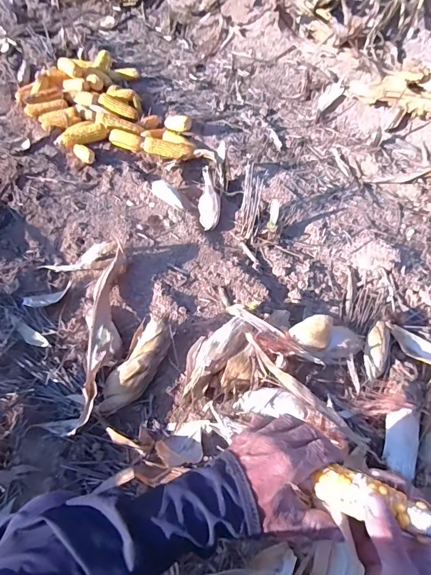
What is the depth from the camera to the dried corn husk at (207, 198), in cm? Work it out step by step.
Edges: (207, 165), (207, 231)
True size parallel to the image plane ≈ 21.1 cm
Size in pixels = 231 - 165 = 66 px
Focal length ≈ 380 px
Depth = focal length * true size / size in pixels = 380 * 21.1 / 66 = 121.5 cm
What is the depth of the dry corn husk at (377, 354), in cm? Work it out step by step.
Edges: (382, 321), (370, 381)
True size parallel to the image plane ≈ 14.5 cm
Size in pixels = sqrt((382 - 370)^2 + (381 - 321)^2) = 61 px
Depth = focal length * true size / size in pixels = 380 * 14.5 / 61 = 90.3 cm
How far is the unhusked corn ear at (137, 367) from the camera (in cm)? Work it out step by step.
Edges: (165, 319), (105, 415)
True size parallel to the image plane ≈ 25.7 cm
Size in pixels = sqrt((165 - 105)^2 + (415 - 319)^2) = 113 px
Depth = focal length * true size / size in pixels = 380 * 25.7 / 113 = 86.4 cm
